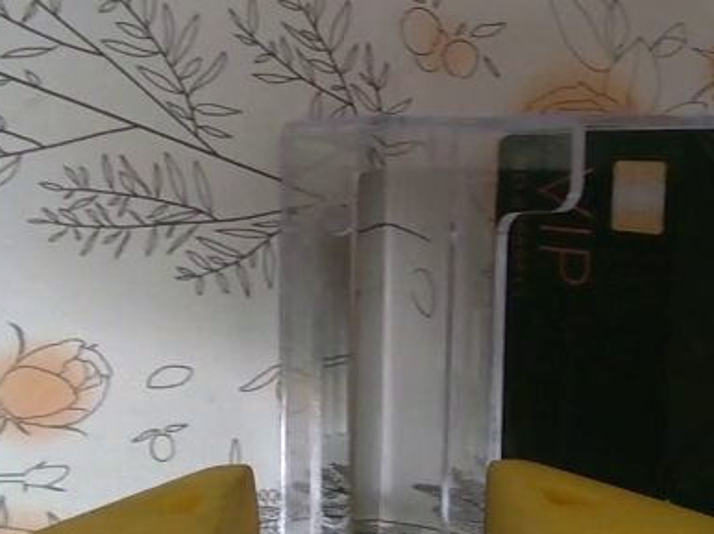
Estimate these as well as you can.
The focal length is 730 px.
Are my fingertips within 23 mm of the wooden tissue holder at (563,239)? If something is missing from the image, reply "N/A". N/A
